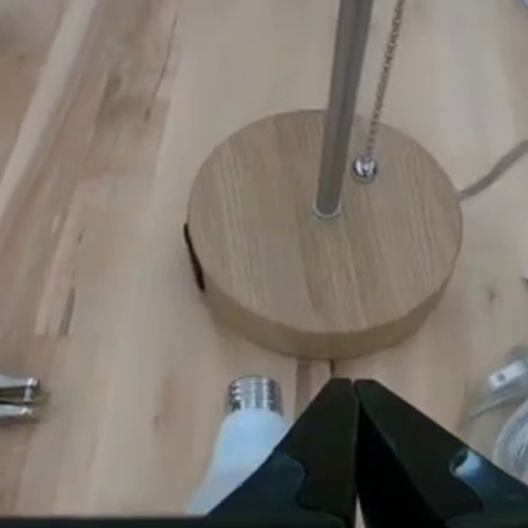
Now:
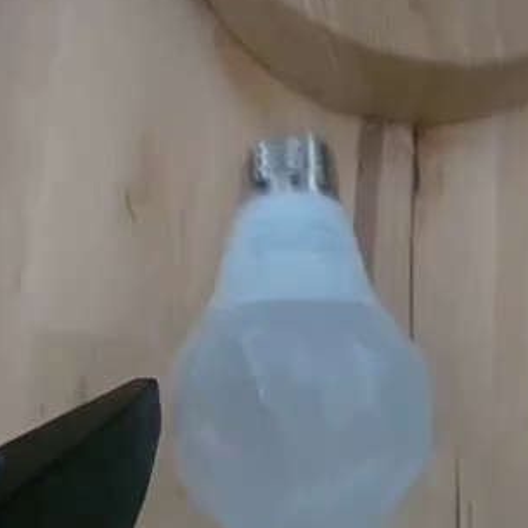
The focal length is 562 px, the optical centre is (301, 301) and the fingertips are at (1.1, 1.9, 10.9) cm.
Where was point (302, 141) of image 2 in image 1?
[255, 379]
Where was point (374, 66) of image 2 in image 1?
[296, 335]
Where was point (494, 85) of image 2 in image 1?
[369, 340]
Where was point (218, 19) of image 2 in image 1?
[213, 310]
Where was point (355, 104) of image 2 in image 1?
[292, 352]
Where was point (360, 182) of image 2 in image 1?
[298, 396]
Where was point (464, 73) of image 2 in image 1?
[347, 337]
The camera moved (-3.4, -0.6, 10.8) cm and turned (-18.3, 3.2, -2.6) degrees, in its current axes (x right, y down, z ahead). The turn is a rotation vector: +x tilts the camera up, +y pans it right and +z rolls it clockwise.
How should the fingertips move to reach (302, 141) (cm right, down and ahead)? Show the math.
Same point in image 1: (255, 379)
Lens distortion: small
With the camera's turn undone = (255, 379) rotated by (18.3, -3.2, 2.6) degrees = (223, 195)
Shift in x = 223 − 302 = -79 px
Pixels from centre = 223 − 301 = -78 px
Depth = (focal length × move right − pixels from centre × move ahead) ÷ shift = (562 × (-3.4) − (-78) × 10.8) ÷ (-79) = (-1910.8 − (-842.4)) ÷ (-79) = -1068.4 ÷ (-79) = 13.5 cm
Right of the camera = (x − centre x) × depth ÷ focal length = (302 − 301) × 13.5 ÷ 562 = 0.0 cm
Down from the camera = (y − centre y) × depth ÷ focal length = (141 − 301) × 13.5 ÷ 562 = -3.8 cm
From the fingertips = (right, down, depth) − fingertips = (0.0, -3.8, 13.5) − (1.1, 1.9, 10.9) = (-1.1, -5.7, 2.6) cm
Between the fingers? no
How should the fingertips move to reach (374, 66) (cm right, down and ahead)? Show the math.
Same point in image 1: (296, 335)
Lens distortion: small
With the camera's turn undone = (296, 335) rotated by (18.3, -3.2, 2.6) degrees = (266, 151)
Shift in x = 266 − 374 = -108 px
Pixels from centre = 266 − 301 = -35 px
Depth = (focal length × move right − pixels from centre × move ahead) ÷ shift = (562 × (-3.4) − (-35) × 10.8) ÷ (-108) = (-1910.8 − (-378)) ÷ (-108) = -1532.8 ÷ (-108) = 14.2 cm
Right of the camera = (x − centre x) × depth ÷ focal length = (374 − 301) × 14.2 ÷ 562 = 1.8 cm
Down from the camera = (y − centre y) × depth ÷ focal length = (66 − 301) × 14.2 ÷ 562 = -5.9 cm
From the fingertips = (right, down, depth) − fingertips = (1.8, -5.9, 14.2) − (1.1, 1.9, 10.9) = (0.7, -7.8, 3.3) cm
Between the fingers? no
